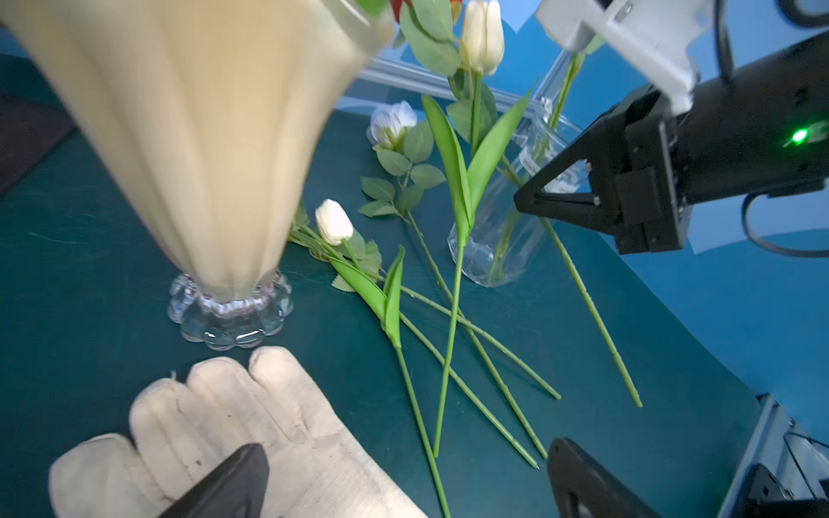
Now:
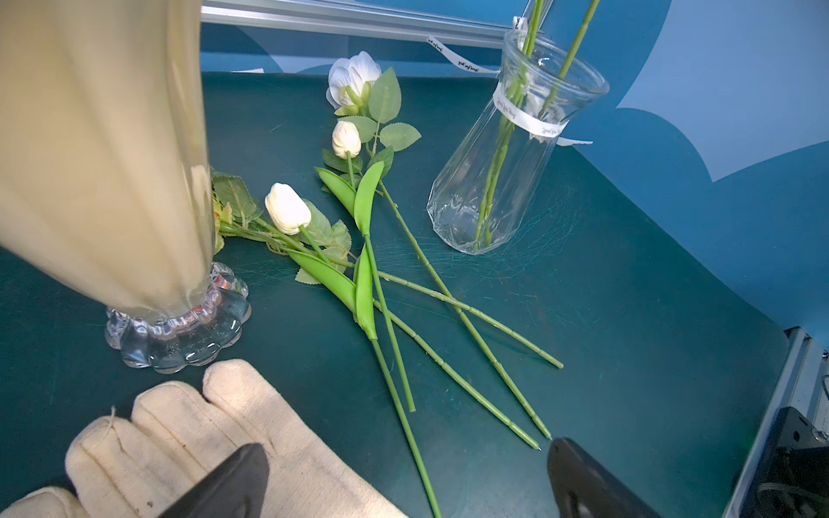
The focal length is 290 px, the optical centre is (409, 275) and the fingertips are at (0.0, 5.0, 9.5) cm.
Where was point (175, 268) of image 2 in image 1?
[262, 253]
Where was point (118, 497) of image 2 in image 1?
[171, 452]
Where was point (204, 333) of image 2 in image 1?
[255, 319]
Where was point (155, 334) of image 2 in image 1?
[217, 312]
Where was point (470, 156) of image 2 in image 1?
[493, 202]
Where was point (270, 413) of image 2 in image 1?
[306, 399]
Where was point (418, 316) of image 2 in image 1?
[435, 333]
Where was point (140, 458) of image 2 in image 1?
[194, 420]
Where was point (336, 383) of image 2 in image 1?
[363, 382]
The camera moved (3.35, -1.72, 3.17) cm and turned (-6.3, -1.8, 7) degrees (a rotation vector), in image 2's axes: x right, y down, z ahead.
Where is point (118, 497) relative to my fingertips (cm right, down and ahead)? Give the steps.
In image 1: (171, 452)
Lens distortion: small
Corrected for the turn = (171, 452) rotated by (6.3, 1.8, -7) degrees = (219, 432)
Disparity in x = 219 - 118 = 101 px
Pixels from centre = 219 - 409 = -190 px
Depth = (focal length × move right - pixels from centre × move ahead) / disparity = (290 × 3.35 - (-190) × 3.17) / 101 = (971.5 - (-602.3)) / 101 = 1573.8 / 101 = 15.6 cm
Right of the camera ≈ -15.8 cm
Down from the camera ≈ 11.2 cm
From the fingertips = (right, down, depth) - fingertips = (-15.8, 11.2, 15.6) - (0.0, 5.0, 9.5) = (-15.8, 6.2, 6.1) cm
Would closing now pinch that exact spot? no
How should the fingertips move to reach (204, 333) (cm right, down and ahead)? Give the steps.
In image 1: (255, 319)
Lens distortion: small
Corrected for the turn = (255, 319) rotated by (6.3, 1.8, -7) degrees = (273, 304)
Disparity in x = 273 - 204 = 69 px
Pixels from centre = 273 - 409 = -136 px
Depth = (focal length × move right - pixels from centre × move ahead) / disparity = (290 × 3.35 - (-136) × 3.17) / 69 = (971.5 - (-431.12)) / 69 = 1402.62 / 69 = 20.3 cm
Right of the camera ≈ -14.4 cm
Down from the camera ≈ 3.7 cm
From the fingertips = (right, down, depth) - fingertips = (-14.4, 3.7, 20.3) - (0.0, 5.0, 9.5) = (-14.4, -1.3, 10.8) cm
Would closing now pinch that exact spot? no
